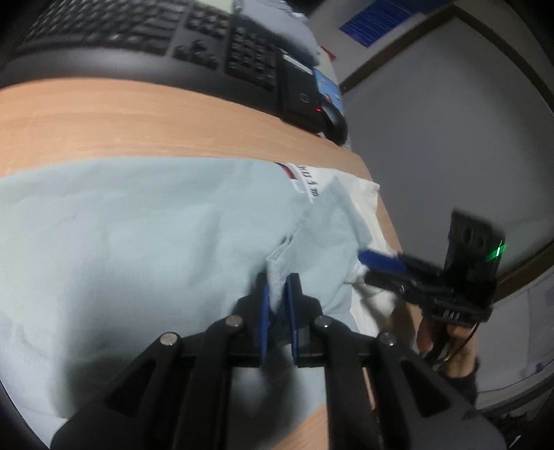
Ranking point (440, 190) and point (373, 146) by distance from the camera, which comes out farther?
Point (373, 146) is further away.

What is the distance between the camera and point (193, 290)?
Its depth is about 110 millimetres.

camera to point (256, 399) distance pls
It's about 106 millimetres away.

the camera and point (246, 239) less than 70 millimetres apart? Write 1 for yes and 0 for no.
0

